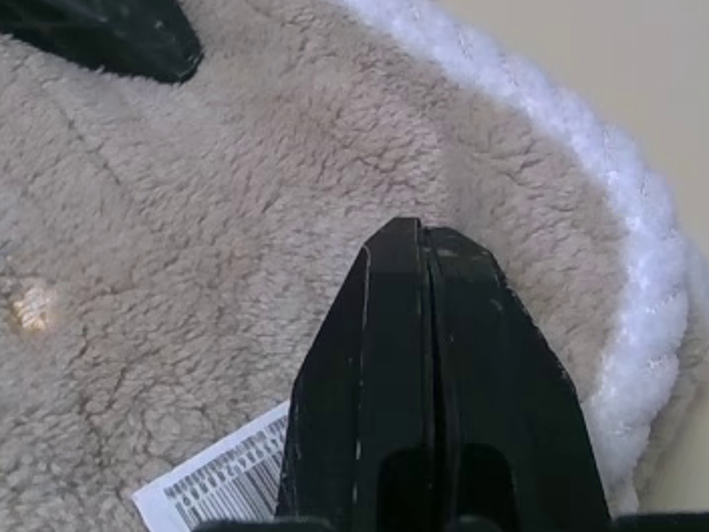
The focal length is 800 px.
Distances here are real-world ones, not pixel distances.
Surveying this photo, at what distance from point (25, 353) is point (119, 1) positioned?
0.07m

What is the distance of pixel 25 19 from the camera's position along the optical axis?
16.0 centimetres

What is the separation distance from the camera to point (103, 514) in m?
0.13

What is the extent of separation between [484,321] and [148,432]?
0.06 m

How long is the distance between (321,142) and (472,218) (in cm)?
3.8

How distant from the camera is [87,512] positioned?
0.13m

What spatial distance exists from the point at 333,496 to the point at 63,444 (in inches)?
2.48

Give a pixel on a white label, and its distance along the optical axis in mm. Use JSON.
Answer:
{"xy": [214, 476], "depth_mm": 134}

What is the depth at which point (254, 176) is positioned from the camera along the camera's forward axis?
0.17 metres

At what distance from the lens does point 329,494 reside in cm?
9.4

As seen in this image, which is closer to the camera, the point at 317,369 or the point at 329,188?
the point at 317,369

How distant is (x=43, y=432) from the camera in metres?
0.14

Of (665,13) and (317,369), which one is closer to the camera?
(317,369)

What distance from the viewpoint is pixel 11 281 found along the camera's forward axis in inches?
6.03

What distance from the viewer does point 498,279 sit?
0.13 metres

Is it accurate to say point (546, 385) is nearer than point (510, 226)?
Yes

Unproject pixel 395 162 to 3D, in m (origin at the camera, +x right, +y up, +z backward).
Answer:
(0.009, 0.023, -0.171)

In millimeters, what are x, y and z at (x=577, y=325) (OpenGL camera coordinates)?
(40, -10, -145)
